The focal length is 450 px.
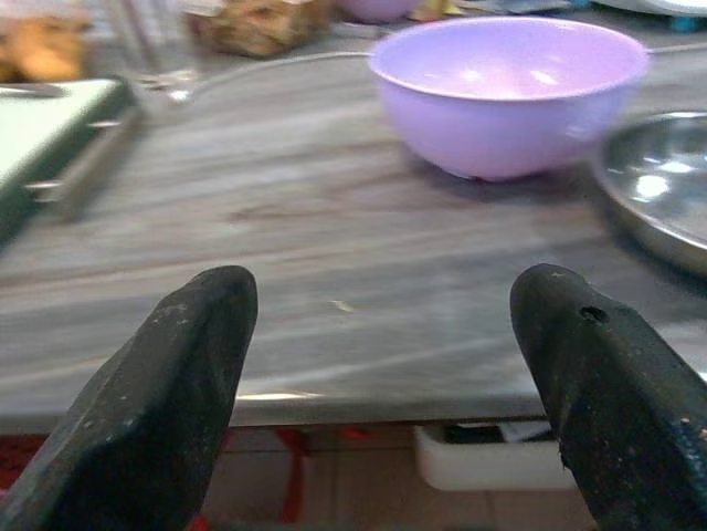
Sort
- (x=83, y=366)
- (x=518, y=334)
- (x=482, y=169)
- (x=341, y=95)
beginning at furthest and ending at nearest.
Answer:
(x=341, y=95) → (x=482, y=169) → (x=83, y=366) → (x=518, y=334)

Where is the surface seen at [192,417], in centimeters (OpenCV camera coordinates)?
(-2.5, 2.2, 6.7)

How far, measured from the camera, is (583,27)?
25.9 centimetres

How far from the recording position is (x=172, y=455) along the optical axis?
2.45 inches

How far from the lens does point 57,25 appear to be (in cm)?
42.1

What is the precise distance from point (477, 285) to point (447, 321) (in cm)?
2.5

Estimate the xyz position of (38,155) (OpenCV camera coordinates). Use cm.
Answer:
(-20.1, -7.2, 27.8)

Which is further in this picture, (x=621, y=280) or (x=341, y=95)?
(x=341, y=95)

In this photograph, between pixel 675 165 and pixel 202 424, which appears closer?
pixel 202 424

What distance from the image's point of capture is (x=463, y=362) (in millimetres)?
167

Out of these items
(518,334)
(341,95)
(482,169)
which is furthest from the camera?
(341,95)

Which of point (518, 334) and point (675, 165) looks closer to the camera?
point (518, 334)

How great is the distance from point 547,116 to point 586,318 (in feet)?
0.483

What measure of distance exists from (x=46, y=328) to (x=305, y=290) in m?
0.115

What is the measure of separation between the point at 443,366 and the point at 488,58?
8.67 inches

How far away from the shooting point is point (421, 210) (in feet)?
0.787

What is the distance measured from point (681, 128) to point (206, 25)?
1.415ft

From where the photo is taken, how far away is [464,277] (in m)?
0.200

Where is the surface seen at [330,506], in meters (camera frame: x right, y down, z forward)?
(-0.048, 0.422, 0.799)

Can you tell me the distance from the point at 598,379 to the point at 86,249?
24.8 centimetres

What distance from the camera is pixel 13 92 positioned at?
364 millimetres

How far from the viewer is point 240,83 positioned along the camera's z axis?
0.415m

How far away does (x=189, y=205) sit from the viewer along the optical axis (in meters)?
0.262
